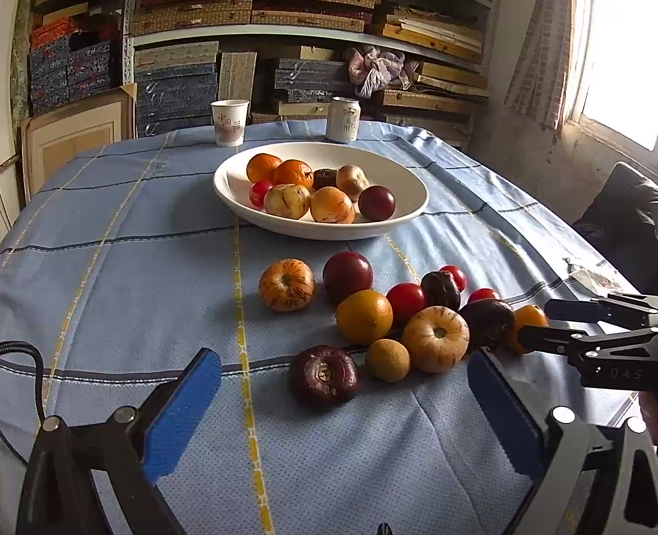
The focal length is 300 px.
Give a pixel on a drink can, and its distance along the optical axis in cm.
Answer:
(342, 120), 54.8 cm

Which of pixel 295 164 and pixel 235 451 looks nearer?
pixel 235 451

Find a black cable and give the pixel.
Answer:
(5, 347)

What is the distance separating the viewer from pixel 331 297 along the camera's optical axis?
0.230 meters

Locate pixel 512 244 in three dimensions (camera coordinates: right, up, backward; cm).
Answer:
(22.8, 2.9, -32.9)

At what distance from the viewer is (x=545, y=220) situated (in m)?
0.401

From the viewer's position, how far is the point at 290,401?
167mm

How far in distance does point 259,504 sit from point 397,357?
0.115 meters

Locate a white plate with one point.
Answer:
(411, 210)

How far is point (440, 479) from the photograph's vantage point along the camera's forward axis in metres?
0.126

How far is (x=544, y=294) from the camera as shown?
25.5 cm

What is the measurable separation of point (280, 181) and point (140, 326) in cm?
20.6

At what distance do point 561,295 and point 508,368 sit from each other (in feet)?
0.502

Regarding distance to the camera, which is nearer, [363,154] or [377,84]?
[363,154]

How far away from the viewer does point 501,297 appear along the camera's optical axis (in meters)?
0.259

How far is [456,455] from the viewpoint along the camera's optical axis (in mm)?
138

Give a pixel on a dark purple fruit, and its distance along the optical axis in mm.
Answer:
(324, 376), 163 mm

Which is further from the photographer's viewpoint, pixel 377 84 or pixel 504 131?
pixel 504 131

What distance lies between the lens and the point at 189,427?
7.8cm

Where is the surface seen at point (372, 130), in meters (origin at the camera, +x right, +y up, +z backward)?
(0.101, 0.329, -0.671)

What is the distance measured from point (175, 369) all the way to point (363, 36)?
1.534 m

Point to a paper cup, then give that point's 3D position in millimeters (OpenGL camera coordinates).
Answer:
(230,122), at (-180, 259, -483)
